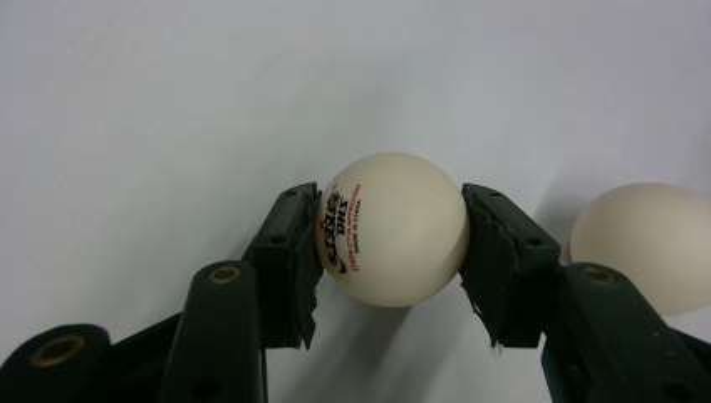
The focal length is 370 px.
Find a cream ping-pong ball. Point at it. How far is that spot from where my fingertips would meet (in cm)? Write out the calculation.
Where the fingertips would meet: at (386, 226), depth ≈ 11.4 cm
Cream ping-pong ball: at (391, 217), depth ≈ 6.8 cm
Ahead = object depth - fingertip depth = 6.8 - 11.4 = -4.6 cm
Right of the fingertips ≈ -0.3 cm
Down from the fingertips ≈ -0.5 cm
Straight-line distance = sqrt(ahead^2 + right^2 + down^2) = sqrt((-4.6)^2 + (-0.3)^2 + (-0.5)^2) = 4.6 cm
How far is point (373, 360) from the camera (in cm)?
11.6
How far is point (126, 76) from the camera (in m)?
0.154
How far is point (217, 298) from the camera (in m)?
0.063
